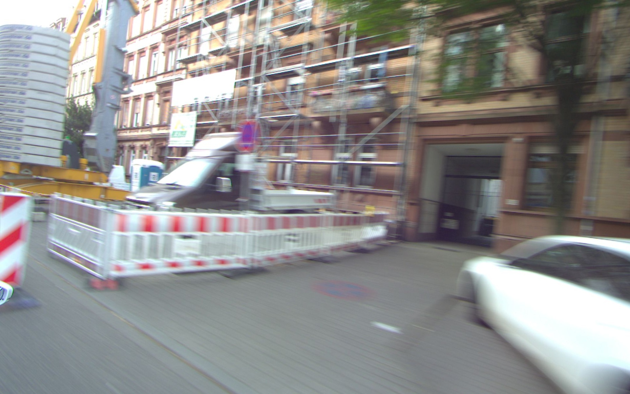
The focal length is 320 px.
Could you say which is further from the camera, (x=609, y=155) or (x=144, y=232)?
(x=609, y=155)

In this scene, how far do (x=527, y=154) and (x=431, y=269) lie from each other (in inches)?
212

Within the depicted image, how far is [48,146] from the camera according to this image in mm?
10089

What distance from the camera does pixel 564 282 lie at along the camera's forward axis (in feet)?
9.51

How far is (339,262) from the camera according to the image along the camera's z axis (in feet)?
24.7

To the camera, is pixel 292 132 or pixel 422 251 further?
pixel 292 132

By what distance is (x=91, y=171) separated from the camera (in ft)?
43.8

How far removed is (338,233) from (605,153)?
25.7 feet

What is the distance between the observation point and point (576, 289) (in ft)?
9.00

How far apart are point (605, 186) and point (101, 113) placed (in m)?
17.3

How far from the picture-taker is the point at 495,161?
14507 millimetres

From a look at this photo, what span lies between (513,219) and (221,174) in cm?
892

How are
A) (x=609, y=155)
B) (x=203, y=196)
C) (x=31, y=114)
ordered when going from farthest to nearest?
(x=31, y=114), (x=609, y=155), (x=203, y=196)

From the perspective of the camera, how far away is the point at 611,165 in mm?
8892

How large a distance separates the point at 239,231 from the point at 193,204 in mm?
2011

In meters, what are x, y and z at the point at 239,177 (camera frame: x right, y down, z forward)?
(-1.95, -0.69, 8.16)

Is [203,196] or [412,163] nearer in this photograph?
[203,196]

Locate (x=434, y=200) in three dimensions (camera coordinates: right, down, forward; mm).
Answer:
(5109, -237, 13981)

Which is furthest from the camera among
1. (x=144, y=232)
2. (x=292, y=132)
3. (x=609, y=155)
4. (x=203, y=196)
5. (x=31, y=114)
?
(x=292, y=132)

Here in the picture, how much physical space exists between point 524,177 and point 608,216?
7.51 ft

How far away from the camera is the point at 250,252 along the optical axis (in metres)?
8.01

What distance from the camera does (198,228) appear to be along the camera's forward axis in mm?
5282

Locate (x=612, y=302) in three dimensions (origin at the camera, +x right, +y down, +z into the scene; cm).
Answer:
(218, 68, 238)
